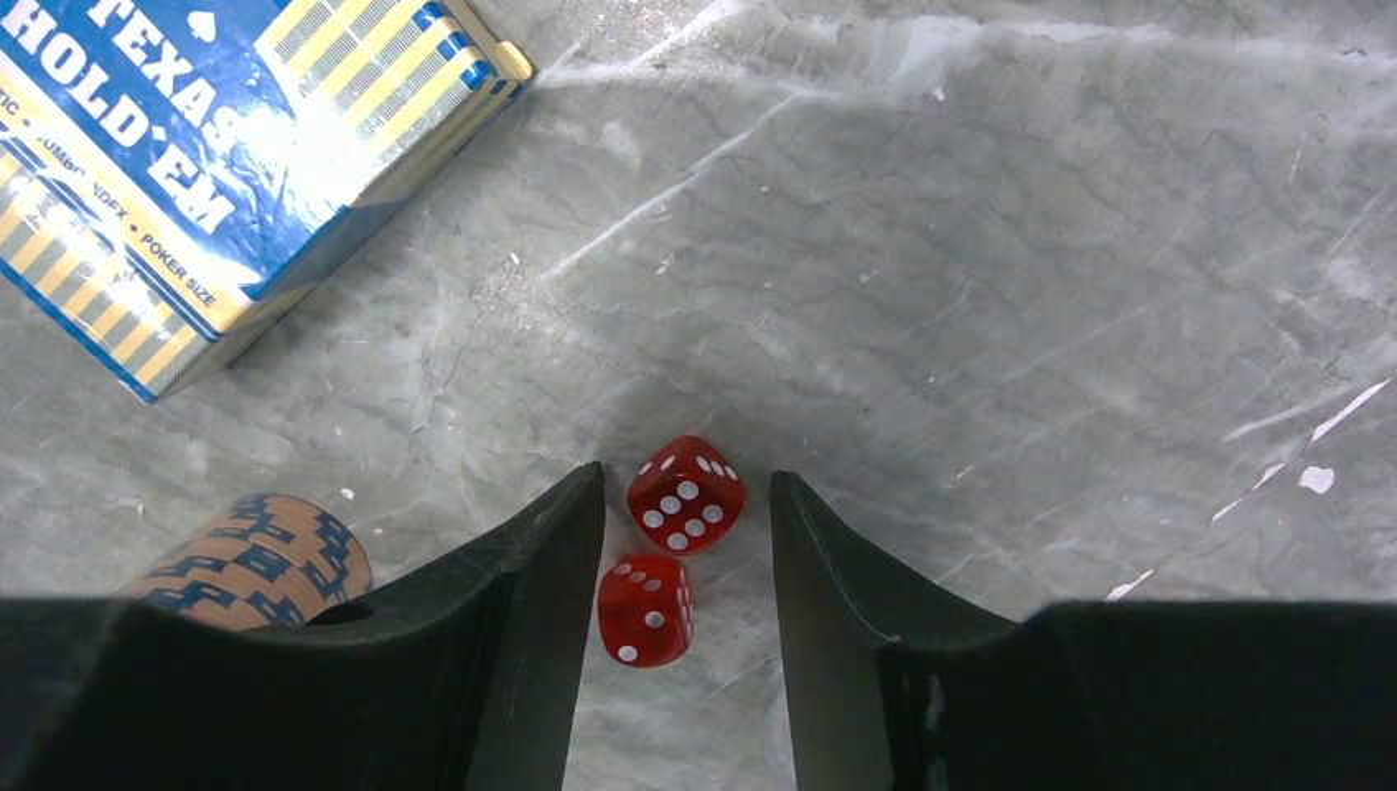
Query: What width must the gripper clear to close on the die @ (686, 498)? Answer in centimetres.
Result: About 2.2 cm
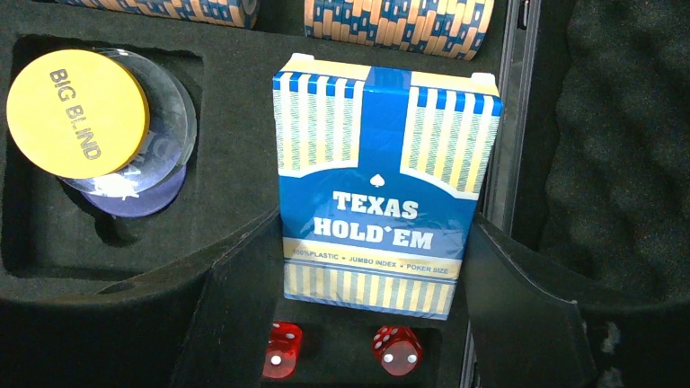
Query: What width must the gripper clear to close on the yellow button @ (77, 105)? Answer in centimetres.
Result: About 4.8 cm
